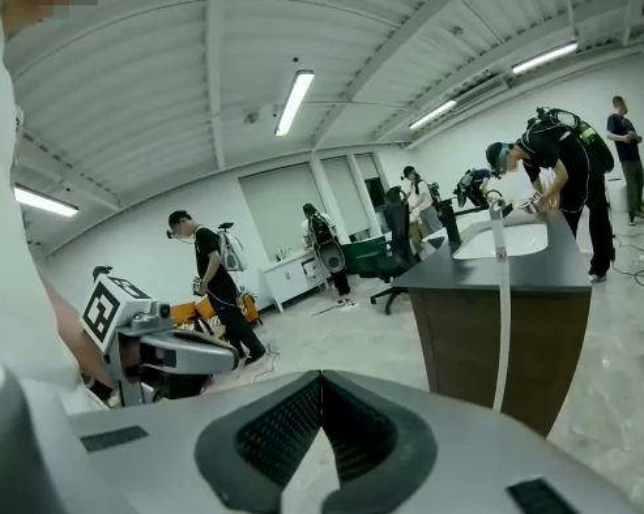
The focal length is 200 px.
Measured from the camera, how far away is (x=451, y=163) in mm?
3990

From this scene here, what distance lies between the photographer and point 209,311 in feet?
9.082

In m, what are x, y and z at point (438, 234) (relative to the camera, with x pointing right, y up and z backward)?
(1.152, 0.242, -1.796)

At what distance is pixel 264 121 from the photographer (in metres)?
2.625

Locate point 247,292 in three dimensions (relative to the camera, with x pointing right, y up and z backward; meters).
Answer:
(-1.258, -0.595, -3.178)

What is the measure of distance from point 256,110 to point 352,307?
2.605 m

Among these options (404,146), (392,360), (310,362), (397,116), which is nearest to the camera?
(392,360)

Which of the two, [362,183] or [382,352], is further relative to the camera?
[362,183]

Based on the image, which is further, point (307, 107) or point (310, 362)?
point (307, 107)

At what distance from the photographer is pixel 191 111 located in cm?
179.6

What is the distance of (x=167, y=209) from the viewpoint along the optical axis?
9.571 feet

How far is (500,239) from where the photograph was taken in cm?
28.5

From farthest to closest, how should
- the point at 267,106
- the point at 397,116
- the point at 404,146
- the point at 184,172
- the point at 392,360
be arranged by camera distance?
the point at 404,146
the point at 397,116
the point at 184,172
the point at 267,106
the point at 392,360

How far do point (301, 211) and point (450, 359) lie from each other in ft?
12.210

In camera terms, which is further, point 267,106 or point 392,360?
point 267,106

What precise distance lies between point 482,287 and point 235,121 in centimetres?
318.0

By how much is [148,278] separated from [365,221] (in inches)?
175.89

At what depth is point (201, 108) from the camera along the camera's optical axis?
6.057 ft

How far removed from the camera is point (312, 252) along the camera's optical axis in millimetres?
3370

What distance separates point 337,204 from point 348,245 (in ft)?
3.835

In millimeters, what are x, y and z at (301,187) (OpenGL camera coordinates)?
(-426, 1430, -3938)

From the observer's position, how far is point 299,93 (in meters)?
1.874

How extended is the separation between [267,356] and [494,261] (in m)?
2.075
